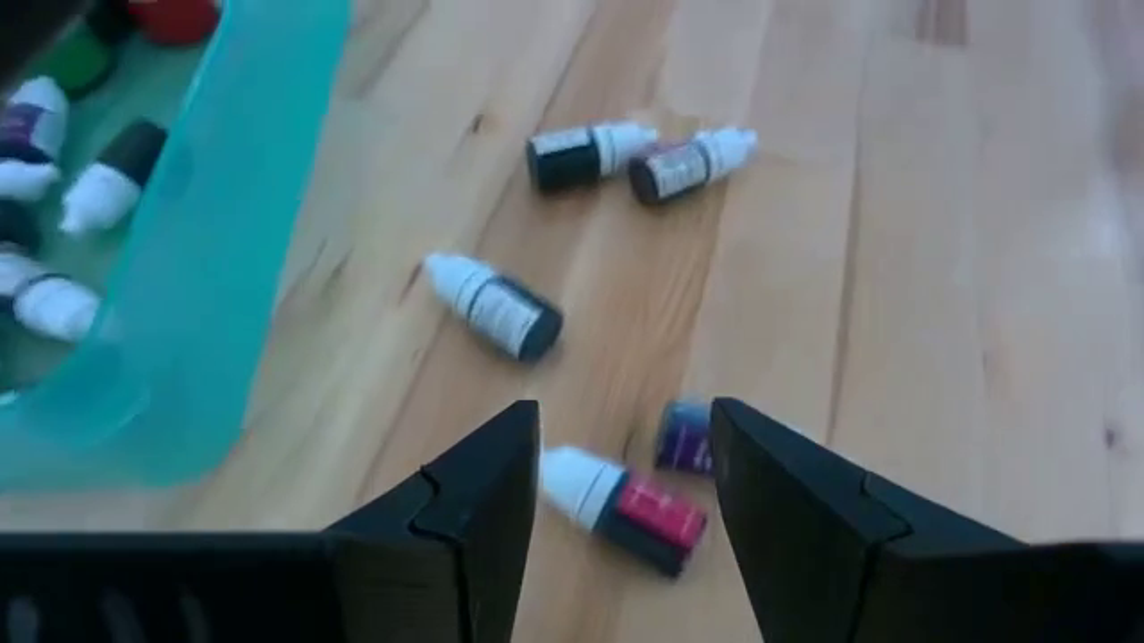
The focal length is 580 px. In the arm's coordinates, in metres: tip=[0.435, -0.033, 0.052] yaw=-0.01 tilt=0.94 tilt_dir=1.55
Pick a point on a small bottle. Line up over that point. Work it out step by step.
Small bottle: at (621, 508)
Going straight down, the gripper lands at: (615, 492)
Error right in the image ≈ 0.002 m
Error up in the image ≈ -0.004 m
Image right, in the arm's axes = (cos(yaw), sin(yaw)) = (cos(-0.01), sin(-0.01)) = (1.000, -0.010)
Image up, in the arm's axes = (-sin(yaw), cos(yaw)) = (0.010, 1.000)
Move = error right × image right + error up × image up = 0.002 × (1.000, -0.010) + (-0.004) × (0.010, 1.000) = (0.002, -0.004) m
Goal = tip + move = (0.435, -0.033) + (0.002, -0.004) = (0.437, -0.037) m
Distance to move = √(0.002² + (-0.004)²) = 0.004 m
Lined up before moving (within 0.02 m)? 0.004 < 0.02, so yes
